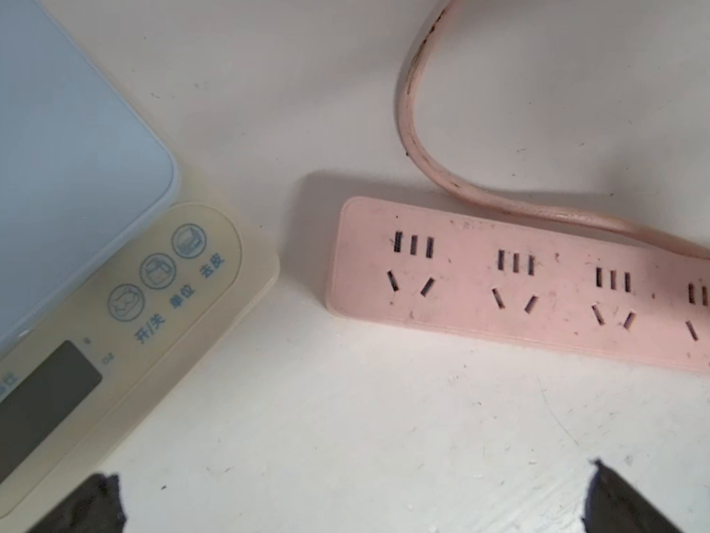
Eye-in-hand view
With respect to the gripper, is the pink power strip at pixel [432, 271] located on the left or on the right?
right
